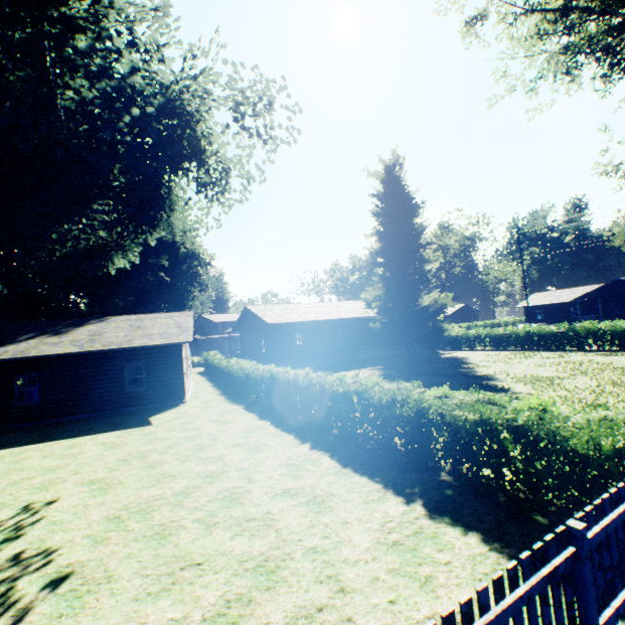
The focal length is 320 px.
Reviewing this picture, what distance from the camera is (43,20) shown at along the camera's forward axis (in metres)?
7.77

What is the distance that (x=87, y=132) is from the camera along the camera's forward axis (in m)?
15.0

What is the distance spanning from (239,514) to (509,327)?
32414 millimetres

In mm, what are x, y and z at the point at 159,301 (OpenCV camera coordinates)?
(-18990, -1360, 39885)

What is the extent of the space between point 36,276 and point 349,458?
121 feet

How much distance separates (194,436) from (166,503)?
508 cm

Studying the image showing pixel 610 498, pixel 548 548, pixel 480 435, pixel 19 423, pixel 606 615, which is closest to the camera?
pixel 548 548

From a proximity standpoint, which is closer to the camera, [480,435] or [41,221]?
[480,435]

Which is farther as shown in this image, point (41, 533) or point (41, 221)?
point (41, 221)

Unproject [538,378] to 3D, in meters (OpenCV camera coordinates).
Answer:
(11.39, 3.35, 16.24)

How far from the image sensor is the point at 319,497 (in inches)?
264

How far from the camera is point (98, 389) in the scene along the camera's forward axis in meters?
17.6

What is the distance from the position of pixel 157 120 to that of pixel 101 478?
1434cm

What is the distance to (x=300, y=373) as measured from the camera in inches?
547

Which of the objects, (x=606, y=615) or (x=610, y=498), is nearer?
(x=606, y=615)

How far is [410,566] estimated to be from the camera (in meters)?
4.58

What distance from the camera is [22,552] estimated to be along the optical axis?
5.76 m

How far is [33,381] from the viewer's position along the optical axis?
2192 cm

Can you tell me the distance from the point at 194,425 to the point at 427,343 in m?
21.7

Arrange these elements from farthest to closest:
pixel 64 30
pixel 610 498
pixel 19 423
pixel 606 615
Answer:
pixel 19 423, pixel 64 30, pixel 610 498, pixel 606 615

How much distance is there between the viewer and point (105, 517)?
21.9 feet

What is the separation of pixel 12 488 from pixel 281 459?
7.29 m

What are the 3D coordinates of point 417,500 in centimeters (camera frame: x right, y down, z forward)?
(203, 366, 625)
